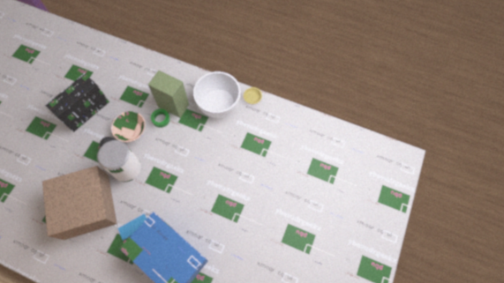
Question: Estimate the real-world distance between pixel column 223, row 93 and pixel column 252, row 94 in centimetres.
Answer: 8.3

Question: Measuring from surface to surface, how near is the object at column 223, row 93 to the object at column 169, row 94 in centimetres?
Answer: 2.0

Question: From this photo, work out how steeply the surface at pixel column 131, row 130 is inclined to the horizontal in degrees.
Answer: 0

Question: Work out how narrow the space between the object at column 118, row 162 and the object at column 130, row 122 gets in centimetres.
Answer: 2.8

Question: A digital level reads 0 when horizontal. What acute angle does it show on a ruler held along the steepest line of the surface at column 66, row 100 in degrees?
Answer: 1

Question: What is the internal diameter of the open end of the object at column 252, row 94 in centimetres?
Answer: 4.6

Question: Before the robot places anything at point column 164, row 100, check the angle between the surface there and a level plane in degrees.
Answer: 90

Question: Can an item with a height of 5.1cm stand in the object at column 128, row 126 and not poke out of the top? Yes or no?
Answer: No.

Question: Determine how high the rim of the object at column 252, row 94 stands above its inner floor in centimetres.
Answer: 0.9

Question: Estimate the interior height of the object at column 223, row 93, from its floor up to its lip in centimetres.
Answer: 6.1

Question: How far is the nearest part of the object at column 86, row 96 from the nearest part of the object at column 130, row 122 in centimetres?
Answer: 6.7

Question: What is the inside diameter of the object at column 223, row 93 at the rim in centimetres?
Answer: 11.7

